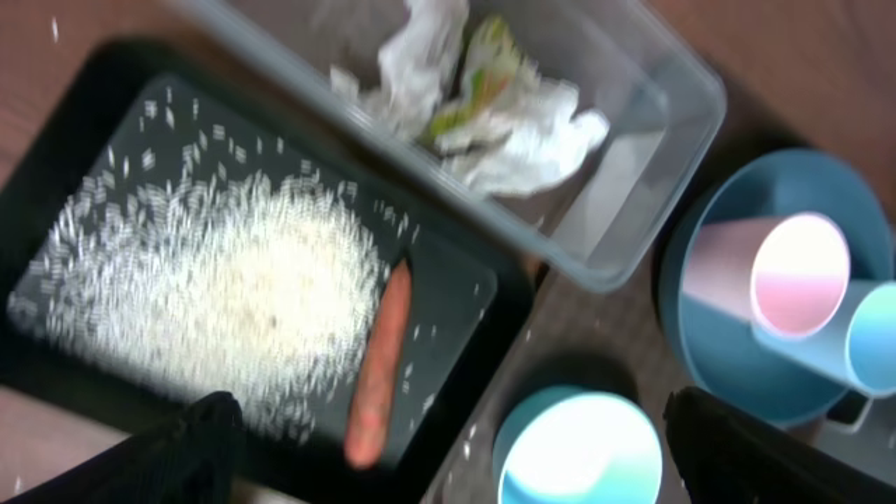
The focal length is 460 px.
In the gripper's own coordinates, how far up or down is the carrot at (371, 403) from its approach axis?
Down by 13.5 cm
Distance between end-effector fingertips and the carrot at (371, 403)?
20.0 cm
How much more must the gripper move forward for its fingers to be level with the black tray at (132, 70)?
18.9 cm
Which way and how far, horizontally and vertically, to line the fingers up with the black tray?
Left by 17.1 cm, up by 5.4 cm
